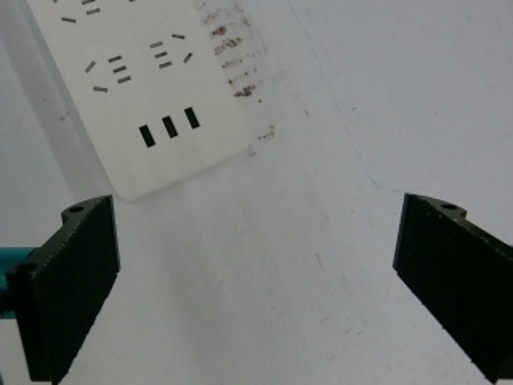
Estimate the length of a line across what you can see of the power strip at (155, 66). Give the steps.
Actual size ~ 8.3 cm
Opposite edges: (75, 103), (208, 43)
Size in pixels = sqrt((208 - 75)**2 + (103 - 43)**2) = 146 px
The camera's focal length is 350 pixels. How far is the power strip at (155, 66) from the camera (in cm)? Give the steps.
Depth = focal length * actual size / size in pixels = 350 * 8.3 / 146 = 19.9 cm
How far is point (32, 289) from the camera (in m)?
0.062
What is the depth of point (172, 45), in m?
0.201
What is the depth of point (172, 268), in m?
0.219
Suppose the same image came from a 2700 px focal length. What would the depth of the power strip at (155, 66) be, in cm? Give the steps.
Depth = focal length * actual size / size in pixels = 2700 * 8.3 / 146 = 153.5 cm
